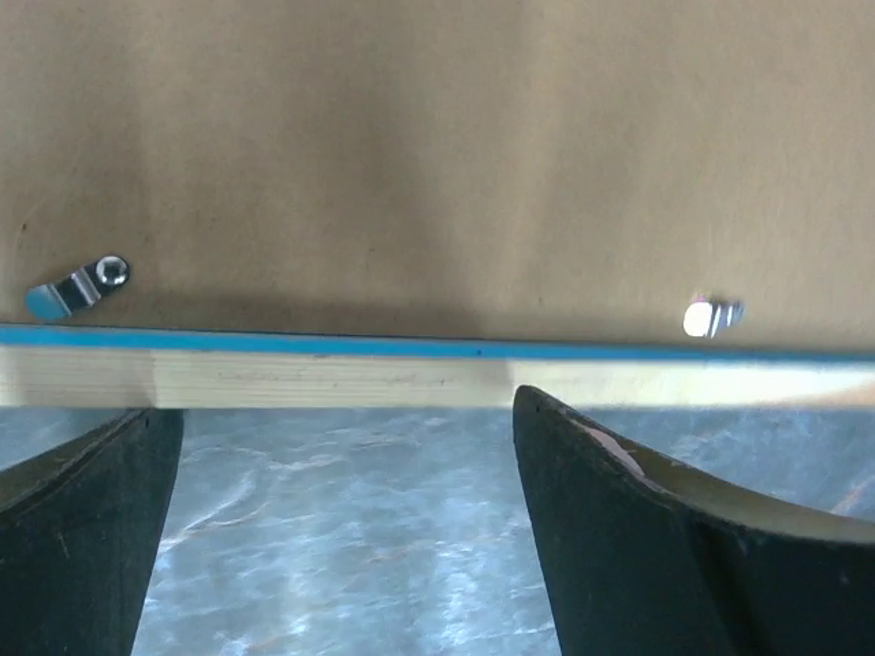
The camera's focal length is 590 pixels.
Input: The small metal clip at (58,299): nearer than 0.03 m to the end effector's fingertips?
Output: Nope.
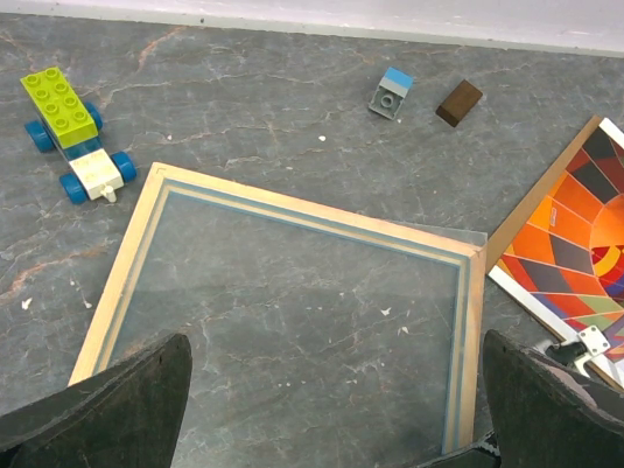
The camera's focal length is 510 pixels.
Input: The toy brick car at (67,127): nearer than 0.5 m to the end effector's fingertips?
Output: Yep.
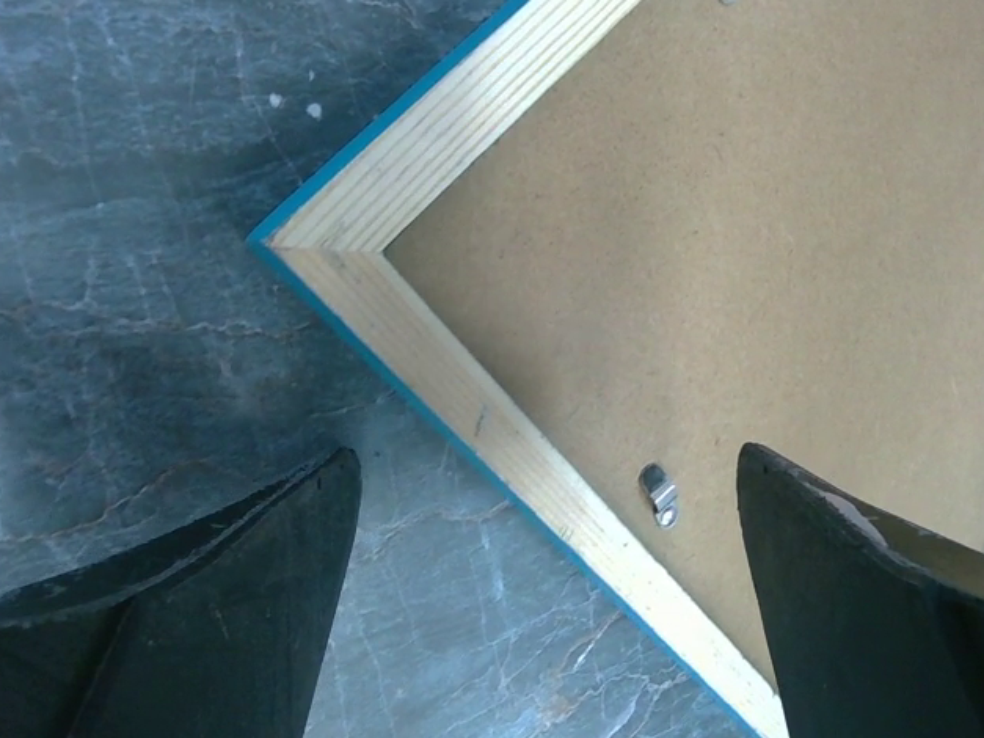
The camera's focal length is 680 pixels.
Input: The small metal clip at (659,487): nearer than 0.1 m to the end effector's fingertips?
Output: Yep.
